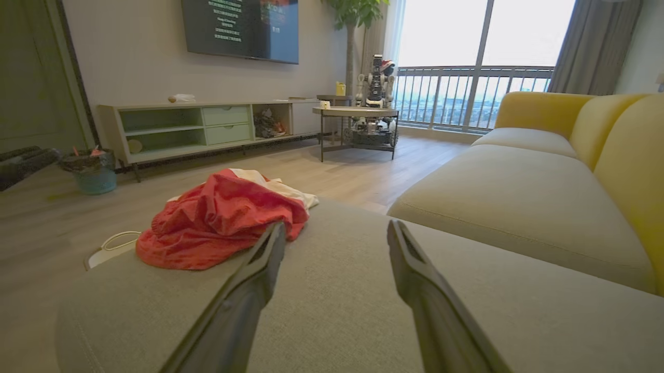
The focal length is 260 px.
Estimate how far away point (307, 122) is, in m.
2.895
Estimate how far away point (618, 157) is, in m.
0.927
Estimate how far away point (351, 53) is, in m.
3.381
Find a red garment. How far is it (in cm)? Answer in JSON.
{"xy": [210, 224], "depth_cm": 36.2}
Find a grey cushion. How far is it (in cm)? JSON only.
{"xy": [568, 321], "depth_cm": 26.7}
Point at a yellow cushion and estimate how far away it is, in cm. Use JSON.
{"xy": [619, 161], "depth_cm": 91.2}
